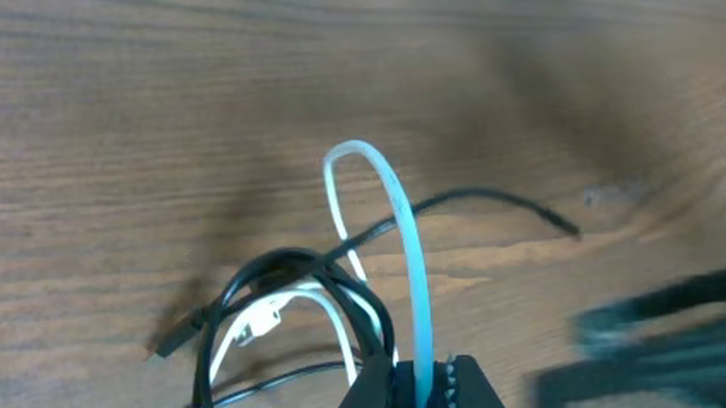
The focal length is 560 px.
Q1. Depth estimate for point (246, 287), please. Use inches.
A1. 12.8 in or so.

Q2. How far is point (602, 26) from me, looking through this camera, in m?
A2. 0.471 m.

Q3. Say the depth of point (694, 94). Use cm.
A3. It's roughly 48.3 cm from the lens.

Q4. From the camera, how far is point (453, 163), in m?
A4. Roughly 0.395 m.

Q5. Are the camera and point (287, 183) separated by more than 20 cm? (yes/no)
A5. yes

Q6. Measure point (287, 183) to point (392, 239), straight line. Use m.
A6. It's about 0.076 m.

